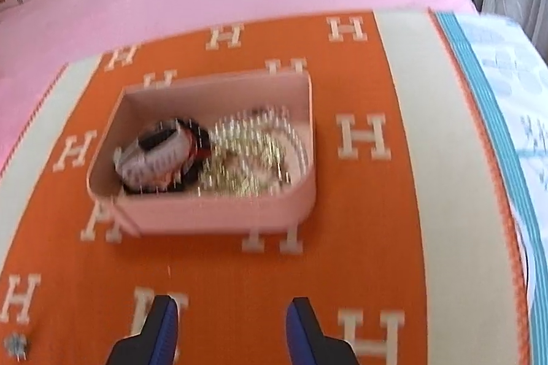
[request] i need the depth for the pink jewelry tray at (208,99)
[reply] Maybe 0.401 m.
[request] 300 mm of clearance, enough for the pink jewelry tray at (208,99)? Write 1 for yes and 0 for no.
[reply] 1
